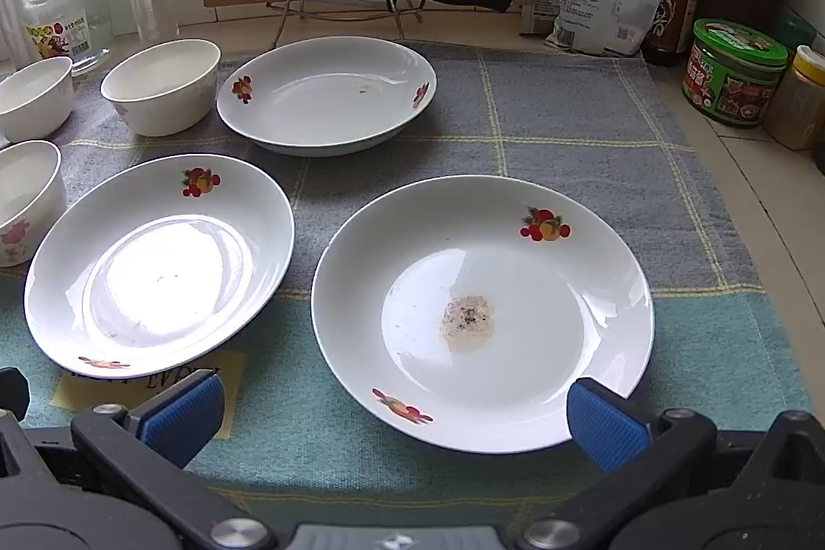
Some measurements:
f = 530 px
Which of the stain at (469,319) or the green-lidded sauce jar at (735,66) survives longer if the picture is cropped upward from its bottom?
the green-lidded sauce jar
Which side of the stain, right or left, should a spoon go if it must sit between the stain and the green-lidded sauce jar in the picture?
right
To slide the stain until it touches the green-lidded sauce jar, which way, left or right, must the stain be pushed as seen in the image?
right
Which of the green-lidded sauce jar or the stain would a compact lightbox less easily hold for photographing?
the green-lidded sauce jar
If a gripper is opened to exactly fit the stain and then used on the green-lidded sauce jar, would the opening be too wide or too narrow?
too narrow
